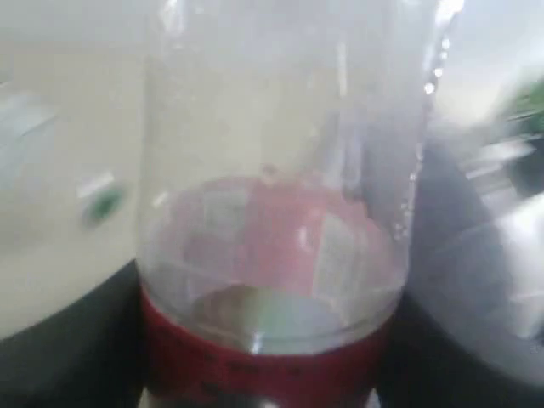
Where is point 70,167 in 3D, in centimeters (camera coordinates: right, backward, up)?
(-21.1, -44.6, 1.9)

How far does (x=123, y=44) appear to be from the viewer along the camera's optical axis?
0.547 m

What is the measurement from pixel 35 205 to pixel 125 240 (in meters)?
0.090

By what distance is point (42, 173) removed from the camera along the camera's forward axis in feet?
1.398

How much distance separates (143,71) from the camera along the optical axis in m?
0.571

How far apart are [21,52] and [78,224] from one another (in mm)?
224

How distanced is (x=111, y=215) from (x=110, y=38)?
23.5 centimetres

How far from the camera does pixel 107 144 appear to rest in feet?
1.592

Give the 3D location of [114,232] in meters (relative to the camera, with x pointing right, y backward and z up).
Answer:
(-0.162, -0.435, -0.049)

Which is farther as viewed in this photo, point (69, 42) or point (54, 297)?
point (69, 42)

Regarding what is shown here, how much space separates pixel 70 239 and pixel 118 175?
0.092m

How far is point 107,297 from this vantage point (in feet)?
0.300

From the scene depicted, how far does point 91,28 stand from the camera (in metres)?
0.506

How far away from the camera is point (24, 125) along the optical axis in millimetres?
442

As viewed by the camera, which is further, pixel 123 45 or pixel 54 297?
pixel 123 45

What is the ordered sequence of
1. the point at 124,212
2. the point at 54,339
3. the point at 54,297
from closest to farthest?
1. the point at 54,339
2. the point at 54,297
3. the point at 124,212

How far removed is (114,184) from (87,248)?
0.081 metres

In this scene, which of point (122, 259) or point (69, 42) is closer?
point (122, 259)

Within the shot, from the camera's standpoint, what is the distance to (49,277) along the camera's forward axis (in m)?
0.381

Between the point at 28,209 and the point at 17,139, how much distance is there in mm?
80

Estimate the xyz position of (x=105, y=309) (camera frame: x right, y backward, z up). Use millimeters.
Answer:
(-34, -88, -26)

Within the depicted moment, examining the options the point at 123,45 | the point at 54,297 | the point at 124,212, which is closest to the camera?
the point at 54,297

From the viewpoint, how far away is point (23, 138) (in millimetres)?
435
